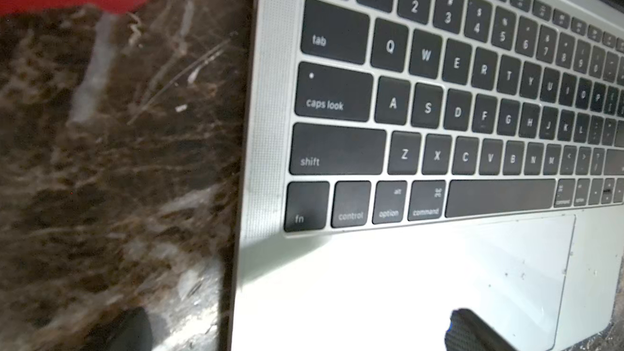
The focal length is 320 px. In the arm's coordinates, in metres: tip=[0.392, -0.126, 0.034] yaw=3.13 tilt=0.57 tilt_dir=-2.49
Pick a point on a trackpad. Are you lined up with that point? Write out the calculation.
Trackpad: pixel (492, 269)
Where the gripper would land: (272, 291)
Error right in the picture ~ 0.125 m
Error up in the picture ~ -0.022 m (measured in the arm's xy plane; from this camera angle, the point appears above the landing spot)
Picture right, in the arm's axes = (cos(yaw), sin(yaw)) = (cos(3.13), sin(3.13)) = (-1.000, 0.012)
Picture up, in the arm's axes = (-sin(yaw), cos(yaw)) = (-0.012, -1.000)
Move = error right * picture right + error up * picture up = 0.125 * (-1.000, 0.012) + (-0.022) * (-0.012, -1.000) = (-0.125, 0.024) m
Target = tip + move = (0.392, -0.126) + (-0.125, 0.024) = (0.267, -0.102) m
Distance to move = sqrt((-0.125)**2 + 0.024**2) = 0.127 m
Lined up (within 0.02 m)? 0.127 >= 0.02, so no
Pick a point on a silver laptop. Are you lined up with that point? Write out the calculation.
Silver laptop: pixel (454, 59)
Where the gripper would land: (272, 291)
Error right in the picture ~ 0.081 m
Error up in the picture ~ 0.078 m
Picture right, in the arm's axes = (cos(yaw), sin(yaw)) = (cos(3.13), sin(3.13)) = (-1.000, 0.012)
Picture up, in the arm's axes = (-sin(yaw), cos(yaw)) = (-0.012, -1.000)
Move = error right * picture right + error up * picture up = 0.081 * (-1.000, 0.012) + 0.078 * (-0.012, -1.000) = (-0.082, -0.077) m
Target = tip + move = (0.392, -0.126) + (-0.082, -0.077) = (0.310, -0.203) m
Distance to move = sqrt((-0.082)**2 + (-0.077)**2) = 0.112 m
Lined up (within 0.02 m)? 0.112 >= 0.02, so no
